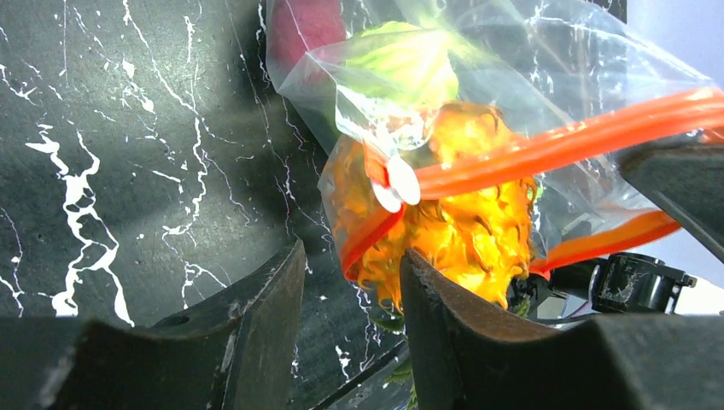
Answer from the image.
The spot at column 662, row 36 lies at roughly 21.6 inches from the camera.
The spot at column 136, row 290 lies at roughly 9.3 inches from the camera.
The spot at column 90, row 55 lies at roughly 8.1 inches from the camera.
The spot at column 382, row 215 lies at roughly 5.6 inches from the camera.
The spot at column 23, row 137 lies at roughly 7.7 inches from the camera.
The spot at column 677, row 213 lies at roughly 5.1 inches from the camera.
